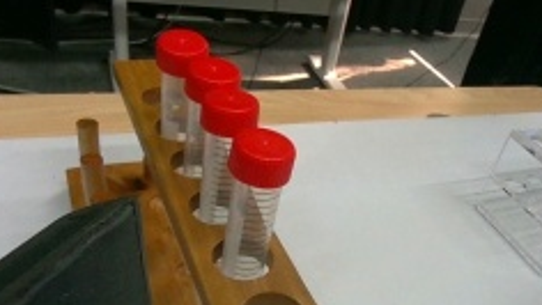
Prompt: Looking at this photo, is the point at (65, 124) or the point at (508, 264) farther from where the picture was taken? Format: JSON
Response: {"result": "point at (65, 124)"}

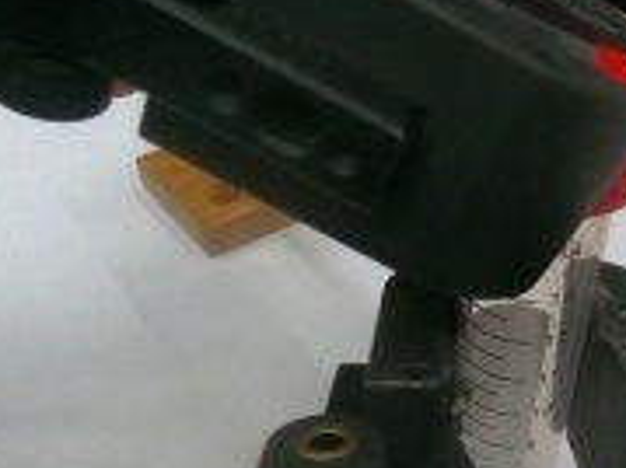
Prompt: Looking at this photo, is the point at (169, 263) or the point at (29, 176) farther from where the picture was taken? Format: JSON
Response: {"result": "point at (29, 176)"}

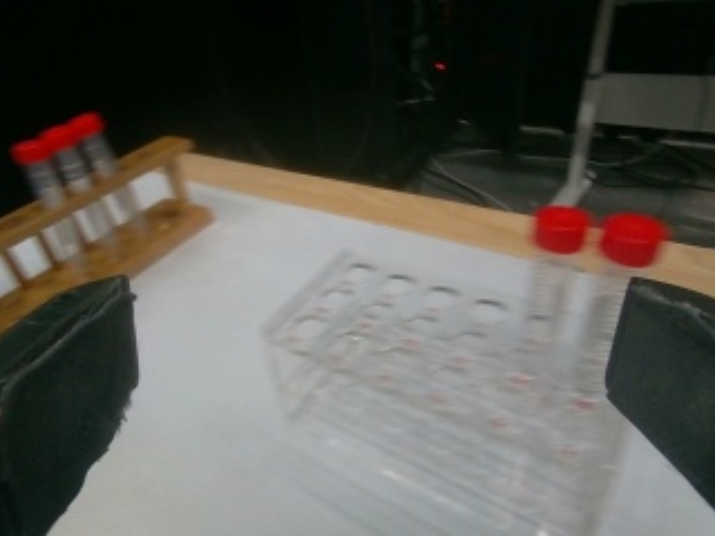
Prompt: Looking at this photo, is the point at (483, 454) or the point at (298, 130) farther from where the picture was taken? Format: JSON
Response: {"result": "point at (298, 130)"}

